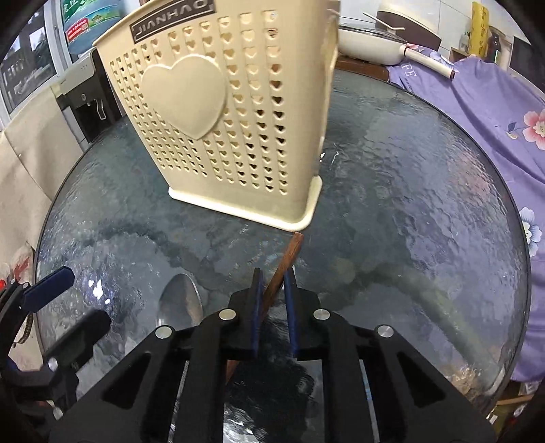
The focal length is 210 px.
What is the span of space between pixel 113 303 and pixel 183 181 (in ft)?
0.40

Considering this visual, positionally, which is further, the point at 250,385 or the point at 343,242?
the point at 343,242

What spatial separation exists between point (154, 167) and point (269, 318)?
213 millimetres

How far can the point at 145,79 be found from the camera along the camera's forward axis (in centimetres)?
8.4

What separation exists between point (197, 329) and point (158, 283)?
0.296 feet

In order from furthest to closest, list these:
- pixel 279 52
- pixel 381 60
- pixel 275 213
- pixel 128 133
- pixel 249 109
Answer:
pixel 381 60 > pixel 128 133 > pixel 275 213 > pixel 249 109 > pixel 279 52

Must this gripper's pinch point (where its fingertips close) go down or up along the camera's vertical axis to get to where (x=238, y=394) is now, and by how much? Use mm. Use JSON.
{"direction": "down", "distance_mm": 68}

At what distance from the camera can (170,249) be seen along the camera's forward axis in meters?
0.15

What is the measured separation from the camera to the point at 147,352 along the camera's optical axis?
52mm

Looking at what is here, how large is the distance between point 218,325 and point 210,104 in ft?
0.33

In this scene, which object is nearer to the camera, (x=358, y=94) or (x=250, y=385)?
(x=250, y=385)

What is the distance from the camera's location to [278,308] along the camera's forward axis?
125mm

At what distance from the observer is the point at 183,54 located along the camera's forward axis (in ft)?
0.22

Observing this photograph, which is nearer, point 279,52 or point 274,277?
point 279,52

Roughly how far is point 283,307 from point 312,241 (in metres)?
0.05

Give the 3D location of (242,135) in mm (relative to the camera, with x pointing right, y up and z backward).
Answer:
(-16, 45, -103)

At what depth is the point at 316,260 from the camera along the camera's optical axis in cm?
14.2

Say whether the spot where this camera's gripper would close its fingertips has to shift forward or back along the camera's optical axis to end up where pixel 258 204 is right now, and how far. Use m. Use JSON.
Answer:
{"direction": "forward", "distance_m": 0.025}

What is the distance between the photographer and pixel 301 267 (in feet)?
0.46

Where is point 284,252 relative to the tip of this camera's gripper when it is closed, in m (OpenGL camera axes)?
(0.008, 0.014, -0.018)

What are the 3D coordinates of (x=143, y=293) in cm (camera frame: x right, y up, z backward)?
(-9.9, -5.6, -13.2)

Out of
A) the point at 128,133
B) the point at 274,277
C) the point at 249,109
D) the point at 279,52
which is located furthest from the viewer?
the point at 128,133

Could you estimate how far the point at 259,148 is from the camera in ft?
0.35

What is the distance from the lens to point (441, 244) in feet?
0.45

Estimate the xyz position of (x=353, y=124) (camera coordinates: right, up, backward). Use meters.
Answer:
(0.110, 0.130, -0.247)

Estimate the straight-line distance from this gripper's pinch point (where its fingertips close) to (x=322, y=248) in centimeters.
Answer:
4.2
